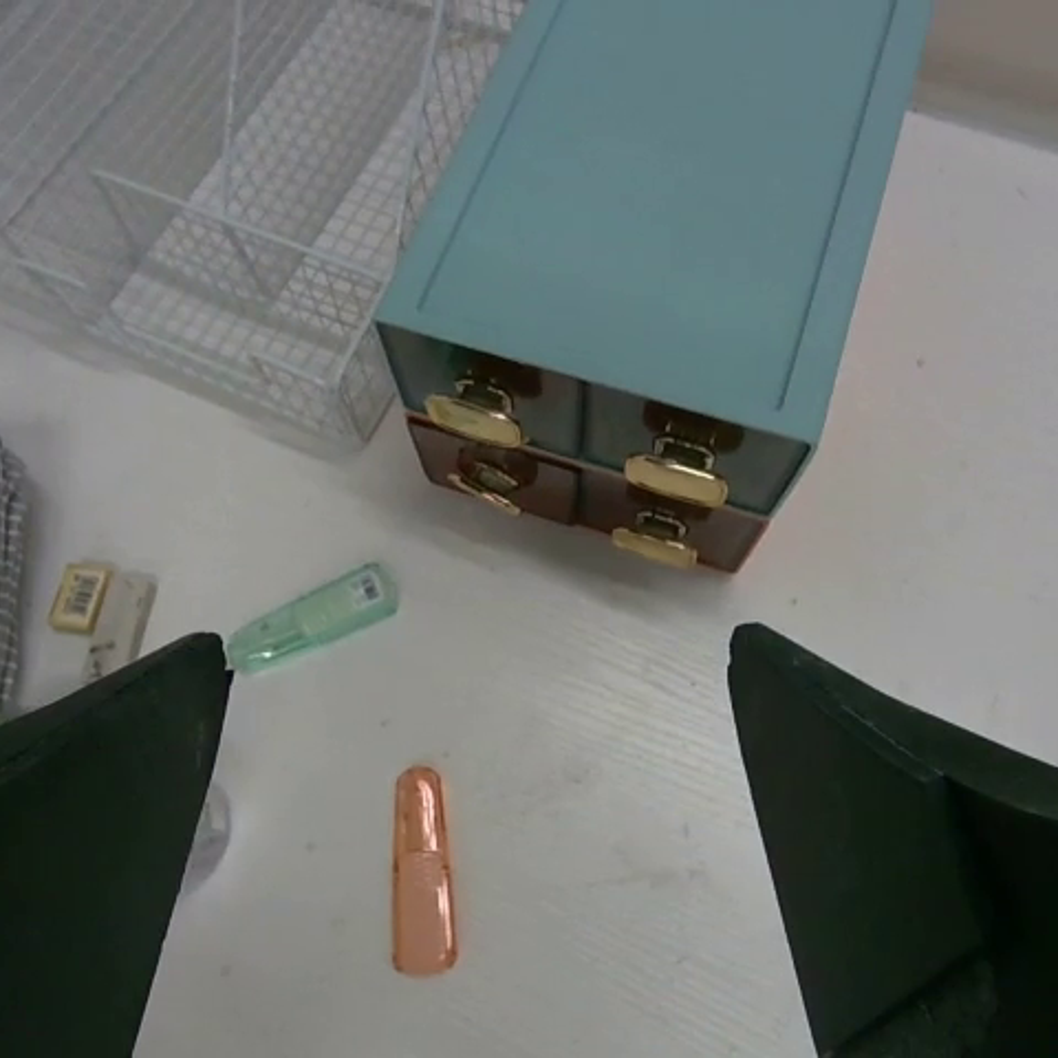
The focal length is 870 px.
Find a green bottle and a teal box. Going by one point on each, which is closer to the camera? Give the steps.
Green bottle: at (362, 596), depth: about 41.8 cm
Teal box: at (646, 225), depth: about 32.5 cm
Compare the depths: 32.5 < 41.8
Closer: teal box
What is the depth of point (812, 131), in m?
0.34
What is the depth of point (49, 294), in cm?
51.0
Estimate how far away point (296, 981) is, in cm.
37.3
